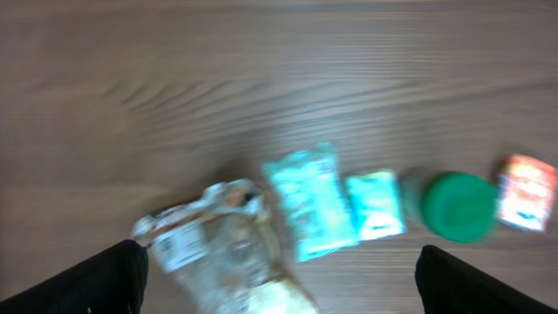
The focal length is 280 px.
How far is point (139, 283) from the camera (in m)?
0.10
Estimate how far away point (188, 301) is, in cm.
34.3
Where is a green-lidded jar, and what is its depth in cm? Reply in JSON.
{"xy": [448, 196], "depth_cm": 25.9}
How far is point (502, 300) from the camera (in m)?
0.06
